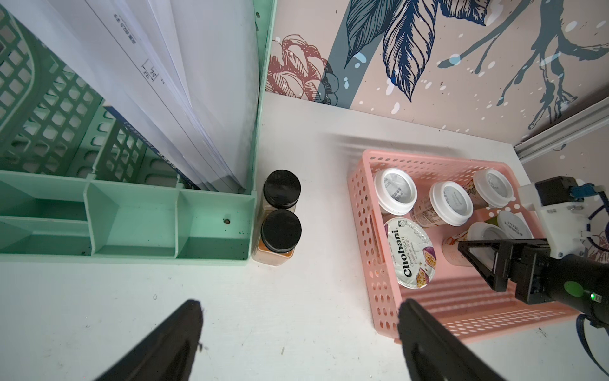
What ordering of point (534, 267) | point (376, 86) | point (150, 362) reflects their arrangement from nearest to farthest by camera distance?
point (150, 362) → point (534, 267) → point (376, 86)

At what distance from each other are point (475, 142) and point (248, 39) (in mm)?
615

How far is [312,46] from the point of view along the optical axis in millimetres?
390

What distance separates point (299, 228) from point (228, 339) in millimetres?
162

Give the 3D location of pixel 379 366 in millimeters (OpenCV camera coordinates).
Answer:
(108, 233, 294)

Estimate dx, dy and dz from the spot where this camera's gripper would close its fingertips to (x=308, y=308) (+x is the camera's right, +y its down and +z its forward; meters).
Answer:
(0.011, 0.110, 0.204)

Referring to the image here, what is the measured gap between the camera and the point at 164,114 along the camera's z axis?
181 mm

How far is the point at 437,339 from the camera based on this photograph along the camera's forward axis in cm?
7.1

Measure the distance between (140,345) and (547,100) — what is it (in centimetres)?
84.7

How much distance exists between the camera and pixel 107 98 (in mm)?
147

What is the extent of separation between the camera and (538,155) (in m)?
0.608

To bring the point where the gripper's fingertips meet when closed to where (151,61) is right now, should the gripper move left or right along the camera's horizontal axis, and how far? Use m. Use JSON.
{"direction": "left", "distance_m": 0.109}

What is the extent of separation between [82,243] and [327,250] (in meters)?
0.313

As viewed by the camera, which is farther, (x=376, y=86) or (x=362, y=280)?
(x=376, y=86)

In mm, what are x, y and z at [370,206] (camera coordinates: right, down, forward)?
(105, 29, 319)

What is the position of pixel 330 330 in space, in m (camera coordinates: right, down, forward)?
(0.041, 0.187, 0.295)

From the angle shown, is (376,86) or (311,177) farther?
(376,86)

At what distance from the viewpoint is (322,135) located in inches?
17.14

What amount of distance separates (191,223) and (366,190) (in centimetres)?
25.9

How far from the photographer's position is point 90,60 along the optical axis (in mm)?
133

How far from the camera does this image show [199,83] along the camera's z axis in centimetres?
20.5

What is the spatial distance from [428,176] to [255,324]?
38.8cm

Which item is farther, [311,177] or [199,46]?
[311,177]

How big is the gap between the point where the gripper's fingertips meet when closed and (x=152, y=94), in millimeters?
179

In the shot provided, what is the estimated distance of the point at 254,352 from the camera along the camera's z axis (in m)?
0.263

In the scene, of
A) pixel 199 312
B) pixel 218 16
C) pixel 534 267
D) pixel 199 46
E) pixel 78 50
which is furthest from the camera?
pixel 534 267

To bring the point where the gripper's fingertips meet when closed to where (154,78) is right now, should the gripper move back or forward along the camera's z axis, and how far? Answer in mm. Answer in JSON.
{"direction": "forward", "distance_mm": 67}
